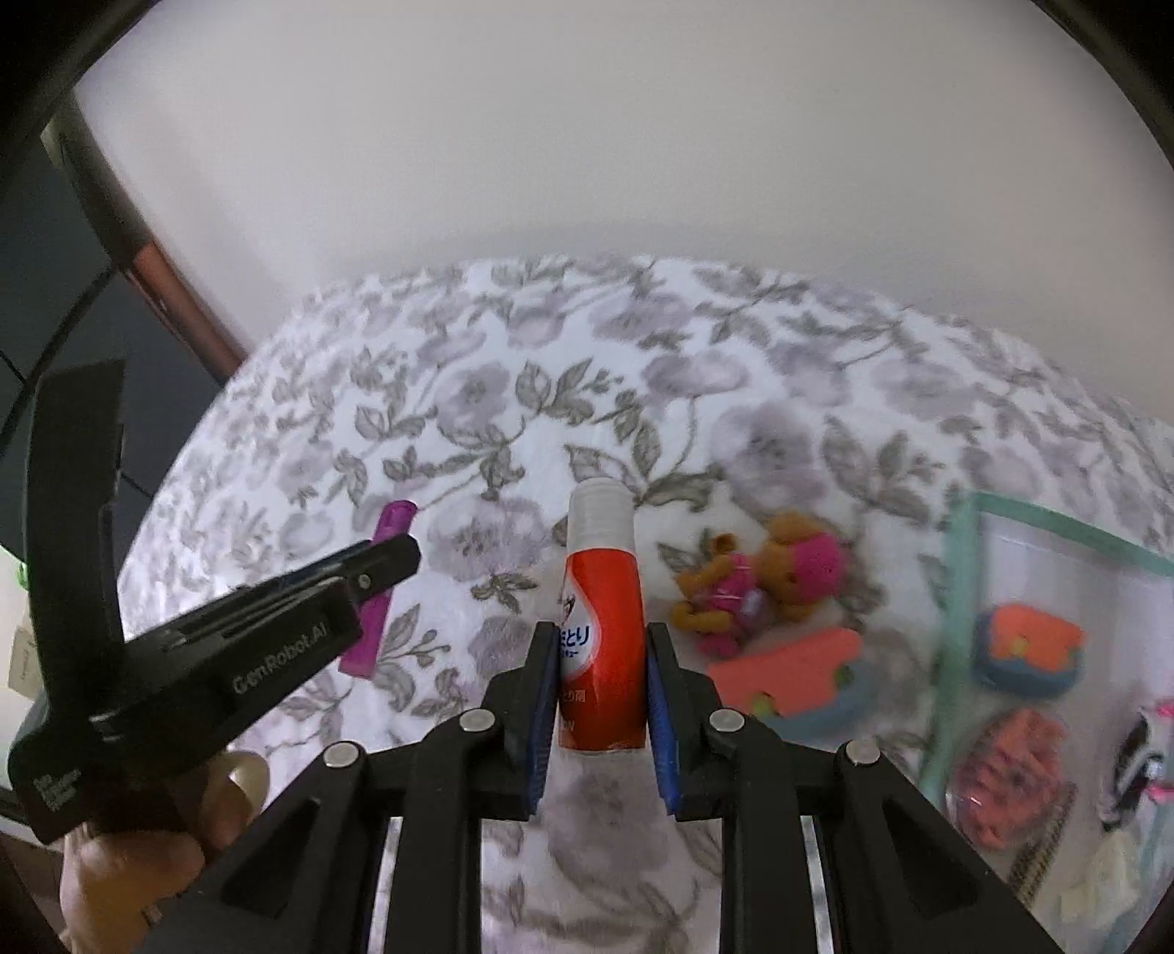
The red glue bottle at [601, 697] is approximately 0.8 in in width.
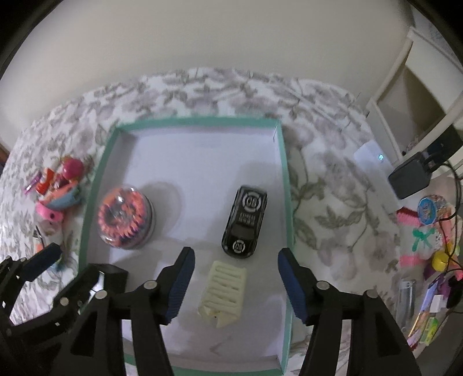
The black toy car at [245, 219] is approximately 1.2 in in width.
